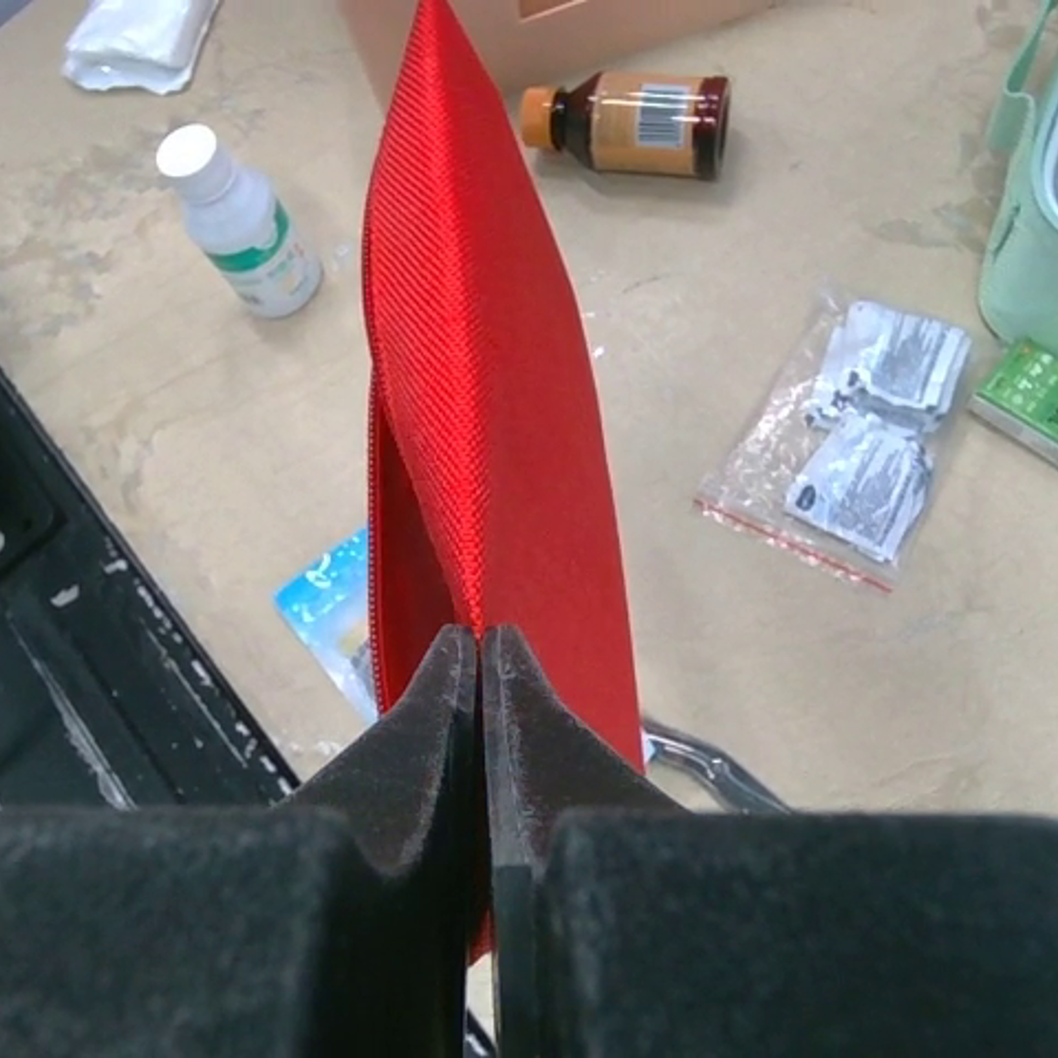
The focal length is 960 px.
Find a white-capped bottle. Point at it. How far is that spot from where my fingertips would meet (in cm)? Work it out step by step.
Where the fingertips would meet: pixel (479, 642), depth ~ 15.0 cm
White-capped bottle: pixel (241, 230), depth ~ 44.3 cm
Forward = object depth - fingertip depth = 44.3 - 15.0 = 29.3 cm
Right of the fingertips ~ -11.4 cm
Down from the fingertips ~ -16.1 cm
Straight-line distance = sqrt(forward**2 + right**2 + down**2) = sqrt(29.3**2 + (-11.4)**2 + (-16.1)**2) = 35.3 cm
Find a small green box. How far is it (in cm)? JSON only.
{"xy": [1045, 402], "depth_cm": 38.1}
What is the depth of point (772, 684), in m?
0.386
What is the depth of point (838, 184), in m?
0.457
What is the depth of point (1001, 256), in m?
0.389
